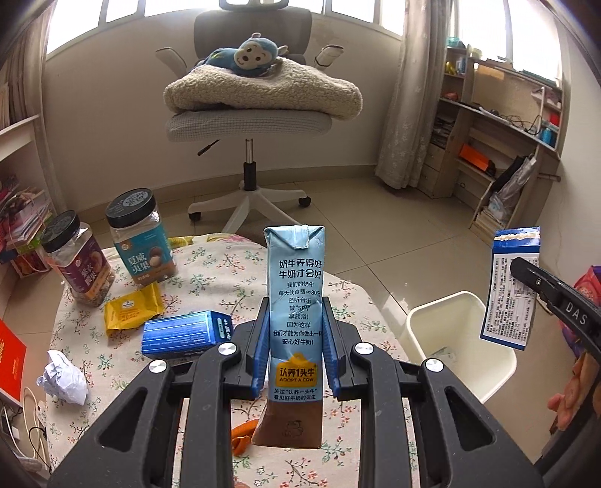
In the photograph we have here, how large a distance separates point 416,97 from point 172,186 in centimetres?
143.3

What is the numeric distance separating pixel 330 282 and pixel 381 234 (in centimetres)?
67.0

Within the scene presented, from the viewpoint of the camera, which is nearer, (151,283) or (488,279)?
(151,283)

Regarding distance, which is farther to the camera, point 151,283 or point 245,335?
point 151,283

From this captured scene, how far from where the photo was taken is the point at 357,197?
1272 mm

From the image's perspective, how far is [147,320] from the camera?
0.301 meters

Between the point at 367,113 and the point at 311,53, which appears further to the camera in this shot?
the point at 367,113

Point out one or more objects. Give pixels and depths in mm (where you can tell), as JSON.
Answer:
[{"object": "flowered table", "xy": [210, 263], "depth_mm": 424}, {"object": "crumpled paper ball", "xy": [62, 379]}, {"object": "blue box", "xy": [184, 334], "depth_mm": 270}, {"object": "yellow packet", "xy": [132, 308], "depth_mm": 308}, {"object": "white bin", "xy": [500, 360]}, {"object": "upright light-blue milk carton", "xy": [295, 270], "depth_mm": 112}]

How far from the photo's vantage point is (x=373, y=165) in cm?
149.6

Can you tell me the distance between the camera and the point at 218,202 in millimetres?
921

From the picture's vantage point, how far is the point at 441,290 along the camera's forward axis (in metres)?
0.757

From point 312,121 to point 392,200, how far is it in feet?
3.004

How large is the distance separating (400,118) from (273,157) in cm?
78.1

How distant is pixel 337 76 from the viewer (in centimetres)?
103.8

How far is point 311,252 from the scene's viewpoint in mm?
115

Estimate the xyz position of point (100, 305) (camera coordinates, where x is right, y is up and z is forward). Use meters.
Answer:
(-0.373, -0.108, 0.314)

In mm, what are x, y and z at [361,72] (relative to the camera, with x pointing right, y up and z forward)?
(392, 1055, 1049)

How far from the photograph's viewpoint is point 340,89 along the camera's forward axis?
1.654 feet
